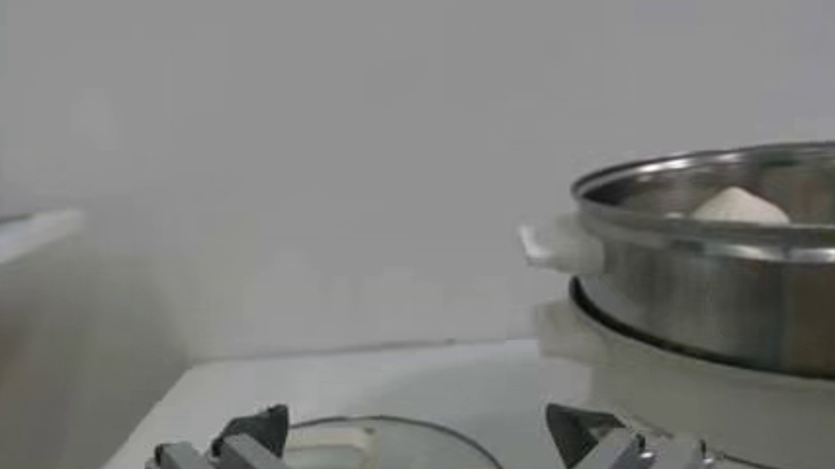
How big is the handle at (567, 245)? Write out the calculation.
True size ~ 5.0 cm
Endpoints: (523, 245), (603, 245)
Size in pixels = 603 - 523 = 80 px
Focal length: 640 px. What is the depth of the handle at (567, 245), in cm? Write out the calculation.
Distance = focal length * true size / size in pixels = 640 * 5.0 / 80 = 40.0 cm
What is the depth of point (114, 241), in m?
0.745
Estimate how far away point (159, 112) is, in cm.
70.3
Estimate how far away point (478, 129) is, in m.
0.693
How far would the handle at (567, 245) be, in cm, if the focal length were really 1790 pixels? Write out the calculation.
Distance = focal length * true size / size in pixels = 1790 * 5.0 / 80 = 111.9 cm
